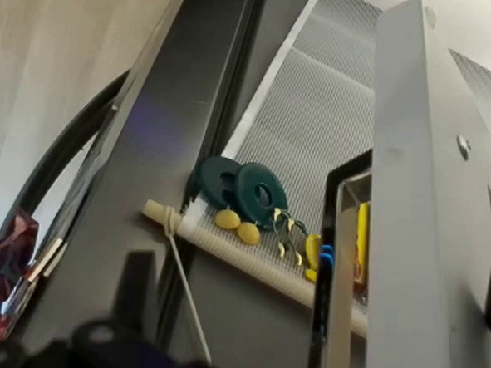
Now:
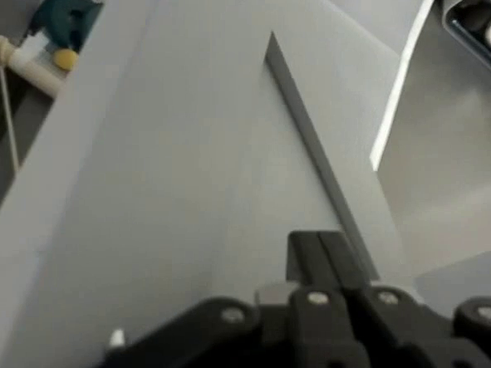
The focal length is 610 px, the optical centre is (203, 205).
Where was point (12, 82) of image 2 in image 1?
[182, 248]
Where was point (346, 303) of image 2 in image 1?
on the gripper
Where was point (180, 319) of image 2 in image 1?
on the gripper
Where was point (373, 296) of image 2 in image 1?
on the gripper
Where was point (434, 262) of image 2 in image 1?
out of view
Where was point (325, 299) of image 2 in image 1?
on the gripper
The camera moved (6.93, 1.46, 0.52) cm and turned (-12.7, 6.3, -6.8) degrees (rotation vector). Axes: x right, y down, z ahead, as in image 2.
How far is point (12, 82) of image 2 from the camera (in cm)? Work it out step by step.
In image 1: (182, 248)
Lens distortion: small
Without the rotation = (182, 248) rotated by (12.7, -6.3, 6.8) degrees = (117, 105)
Disparity in x = 117 - 12 = 105 px
Pixels from centre = 117 - 203 = -86 px
Depth = (focal length * move right - pixels from centre * move ahead) / disparity = (610 * 6.93 - (-86) * 0.52) / 105 = (4227.3 - (-44.72)) / 105 = 4272.02 / 105 = 40.7 cm
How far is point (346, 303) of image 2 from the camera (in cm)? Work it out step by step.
In image 1: it moves with the camera, so can't triangulate
Depth by eye ≈ 12.7 cm
